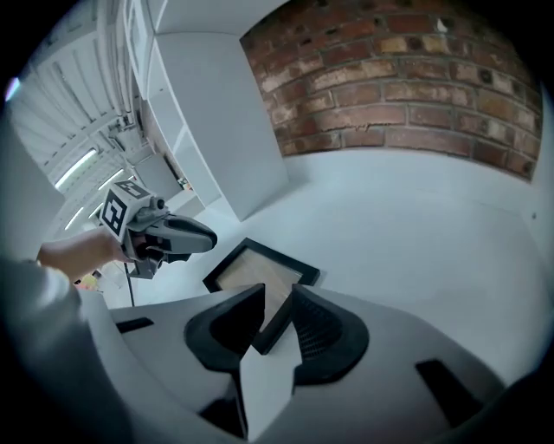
depth from camera for the point at (268, 154)
I need it in meters. Roughly is fine. Number only.
Answer: 0.36
Which one is more distant from the lens: the point at (252, 193) or the point at (257, 251)?
Answer: point at (252, 193)
Please estimate how far the point at (268, 154) lies from the point at (252, 193). I need it in meters. Roughly is fine. Number only.
Answer: 0.13
Guess how far the point at (280, 113) is from the lens. I need it in meters. Roughly is fine. Number only.
Answer: 0.38
I need to know: is the point at (266, 173) nearer the camera than the point at (286, 220) is?
Answer: No.
